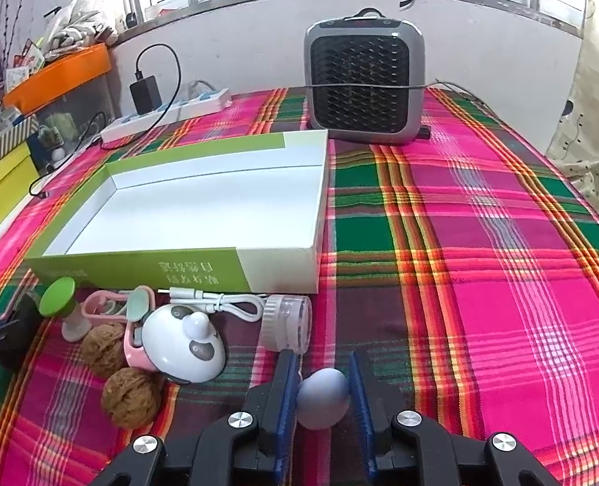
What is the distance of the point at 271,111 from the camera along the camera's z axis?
1.427 feet

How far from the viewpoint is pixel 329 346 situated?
0.144 m

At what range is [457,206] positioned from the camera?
0.702ft

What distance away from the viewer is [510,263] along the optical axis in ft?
0.547

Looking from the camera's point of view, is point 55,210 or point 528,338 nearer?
point 528,338

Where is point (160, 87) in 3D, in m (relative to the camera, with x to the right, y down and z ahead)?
(-0.320, -0.364, 0.611)

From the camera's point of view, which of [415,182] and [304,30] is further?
[304,30]

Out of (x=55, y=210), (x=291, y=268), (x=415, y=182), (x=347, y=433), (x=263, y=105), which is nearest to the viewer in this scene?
(x=347, y=433)

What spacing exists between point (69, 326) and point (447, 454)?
0.730ft

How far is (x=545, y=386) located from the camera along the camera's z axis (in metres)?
0.104

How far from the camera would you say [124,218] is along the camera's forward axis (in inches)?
10.18

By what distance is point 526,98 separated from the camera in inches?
18.81

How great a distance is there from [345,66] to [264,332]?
0.812 ft

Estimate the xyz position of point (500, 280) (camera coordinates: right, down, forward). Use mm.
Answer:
(119, 20, 158)

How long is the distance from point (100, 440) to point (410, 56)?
0.352m

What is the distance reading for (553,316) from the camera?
0.133 meters

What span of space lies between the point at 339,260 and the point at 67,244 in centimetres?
24.7
